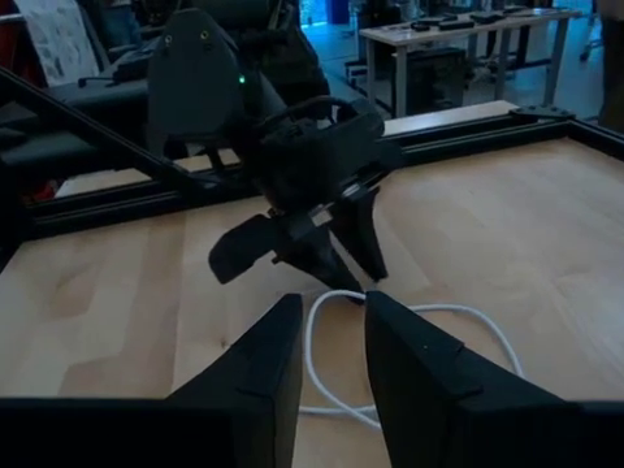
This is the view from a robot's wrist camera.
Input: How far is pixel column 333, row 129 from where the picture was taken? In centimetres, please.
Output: 28.9cm
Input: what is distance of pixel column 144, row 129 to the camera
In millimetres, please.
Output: 805mm
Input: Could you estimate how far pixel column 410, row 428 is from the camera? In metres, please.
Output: 0.073m
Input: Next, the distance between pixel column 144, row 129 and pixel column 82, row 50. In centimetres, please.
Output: 166.9cm
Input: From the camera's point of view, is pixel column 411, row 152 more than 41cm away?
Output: Yes
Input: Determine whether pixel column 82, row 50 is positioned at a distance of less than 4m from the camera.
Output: Yes
